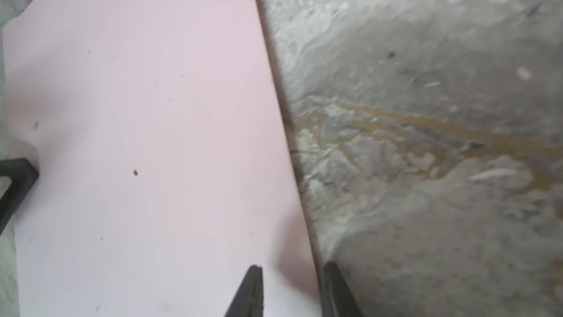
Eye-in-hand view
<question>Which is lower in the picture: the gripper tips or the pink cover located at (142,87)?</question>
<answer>In the picture, the gripper tips appear lower than the pink cover located at (142,87).</answer>
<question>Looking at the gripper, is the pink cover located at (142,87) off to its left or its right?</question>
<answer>Left, that's it.</answer>
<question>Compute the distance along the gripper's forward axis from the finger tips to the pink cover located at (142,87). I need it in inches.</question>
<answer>2.9 in more.</answer>
